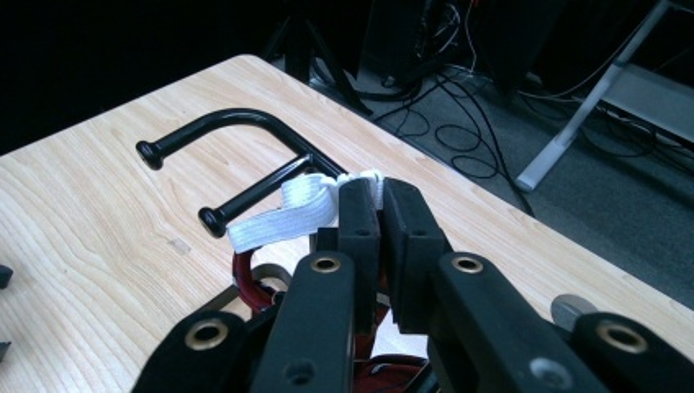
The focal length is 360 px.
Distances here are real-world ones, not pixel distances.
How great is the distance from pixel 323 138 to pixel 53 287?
0.986 feet

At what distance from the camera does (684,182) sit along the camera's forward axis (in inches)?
56.56

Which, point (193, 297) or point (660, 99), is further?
point (660, 99)

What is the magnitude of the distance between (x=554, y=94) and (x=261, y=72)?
1.623 metres

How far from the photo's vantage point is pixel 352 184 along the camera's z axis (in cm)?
11.2

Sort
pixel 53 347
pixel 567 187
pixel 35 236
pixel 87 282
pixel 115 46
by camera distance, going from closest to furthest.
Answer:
pixel 53 347
pixel 87 282
pixel 35 236
pixel 115 46
pixel 567 187

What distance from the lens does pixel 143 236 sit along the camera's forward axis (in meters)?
0.333

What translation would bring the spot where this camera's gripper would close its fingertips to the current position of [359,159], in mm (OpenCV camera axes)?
(6, -50, 311)

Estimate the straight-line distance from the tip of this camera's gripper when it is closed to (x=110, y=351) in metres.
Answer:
0.268

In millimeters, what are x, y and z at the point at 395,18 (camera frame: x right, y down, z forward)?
(188, -683, 1365)

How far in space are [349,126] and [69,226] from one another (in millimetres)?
317

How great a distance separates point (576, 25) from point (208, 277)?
1.825 m

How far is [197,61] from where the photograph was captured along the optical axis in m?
1.224

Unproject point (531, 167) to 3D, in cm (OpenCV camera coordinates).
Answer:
(70.5, -10.8, 135.2)

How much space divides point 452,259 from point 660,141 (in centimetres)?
205.7

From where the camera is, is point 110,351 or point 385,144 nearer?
point 110,351

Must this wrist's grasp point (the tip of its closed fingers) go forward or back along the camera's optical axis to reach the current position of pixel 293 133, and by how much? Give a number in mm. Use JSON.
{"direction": "forward", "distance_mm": 45}

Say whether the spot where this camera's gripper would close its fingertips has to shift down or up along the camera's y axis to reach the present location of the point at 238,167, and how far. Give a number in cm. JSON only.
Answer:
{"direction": "up", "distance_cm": 3.8}

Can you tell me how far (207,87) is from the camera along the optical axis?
48.7 cm

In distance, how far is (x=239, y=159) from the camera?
0.406m

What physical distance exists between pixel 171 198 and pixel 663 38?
1733 millimetres

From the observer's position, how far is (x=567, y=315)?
0.319 m

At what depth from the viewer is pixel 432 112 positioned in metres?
1.583

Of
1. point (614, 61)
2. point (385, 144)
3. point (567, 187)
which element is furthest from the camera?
point (567, 187)

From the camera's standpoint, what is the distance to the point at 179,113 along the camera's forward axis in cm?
44.8

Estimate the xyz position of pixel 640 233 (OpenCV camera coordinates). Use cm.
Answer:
(103.6, 13.1, 124.2)

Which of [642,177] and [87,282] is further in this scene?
[642,177]
